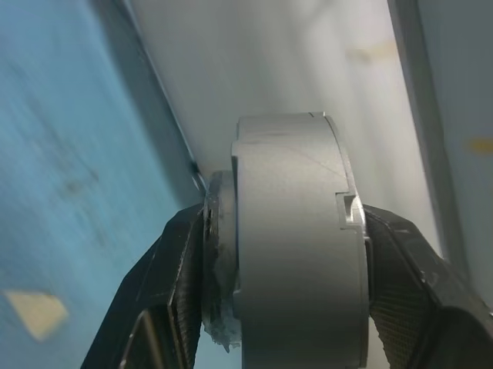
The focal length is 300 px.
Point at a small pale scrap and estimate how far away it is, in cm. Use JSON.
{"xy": [41, 313], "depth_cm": 15.3}
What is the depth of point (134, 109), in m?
0.456
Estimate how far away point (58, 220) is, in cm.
18.8
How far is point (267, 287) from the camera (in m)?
0.069
